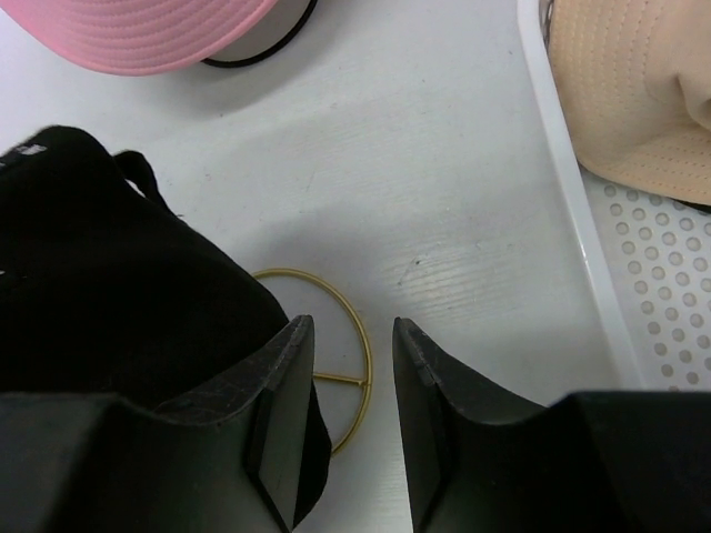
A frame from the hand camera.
Determine whether pixel <420, 97> or pixel <703, 190> is closer to the camera.
=> pixel <703, 190>
Is pixel <238, 513> in front of pixel <64, 84>, as seen from the camera?
=> yes
Which one's further back, pixel <220, 425> or pixel <392, 40>?
=> pixel <392, 40>
Quick one: depth of pixel <426, 278>?
=> around 29cm
